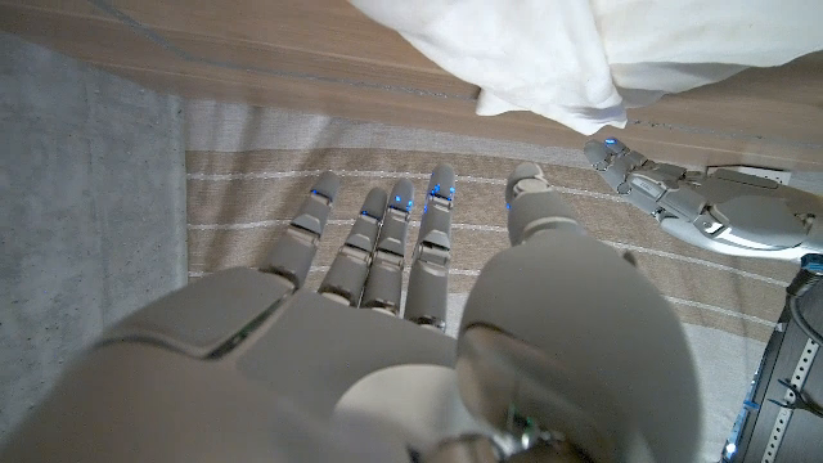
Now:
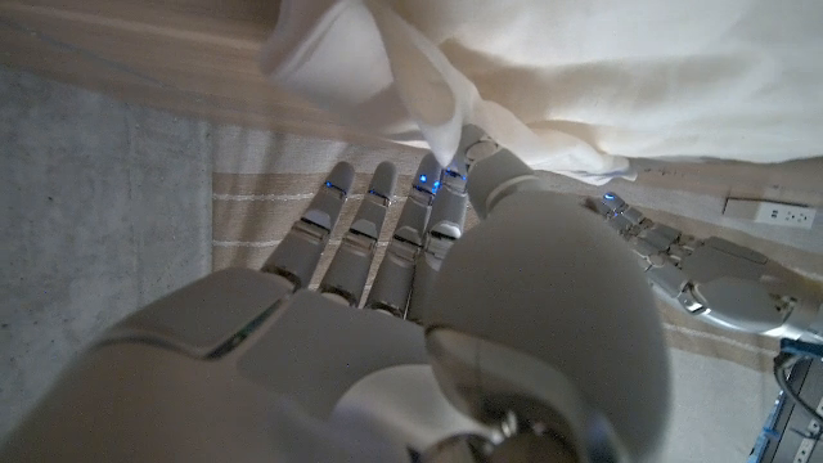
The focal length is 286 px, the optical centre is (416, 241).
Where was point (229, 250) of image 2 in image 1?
[206, 234]
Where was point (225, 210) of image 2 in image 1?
[200, 190]
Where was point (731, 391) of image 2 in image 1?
[717, 358]
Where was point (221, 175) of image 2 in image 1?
[195, 153]
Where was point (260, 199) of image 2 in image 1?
[238, 178]
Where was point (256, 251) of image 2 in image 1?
[235, 234]
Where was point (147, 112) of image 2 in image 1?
[109, 78]
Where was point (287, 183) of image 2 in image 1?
[267, 160]
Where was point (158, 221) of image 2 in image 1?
[125, 200]
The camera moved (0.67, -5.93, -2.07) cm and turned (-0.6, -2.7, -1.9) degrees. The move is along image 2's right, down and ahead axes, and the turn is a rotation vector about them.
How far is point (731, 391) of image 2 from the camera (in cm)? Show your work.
Match in image 1: (717, 358)
Lens distortion: small, but non-square pixels can throw off triangulation
Depth ≈ 80.6 cm
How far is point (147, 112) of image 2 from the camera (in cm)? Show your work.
Match in image 1: (109, 78)
Lens distortion: small, but non-square pixels can throw off triangulation
Depth ≈ 54.1 cm
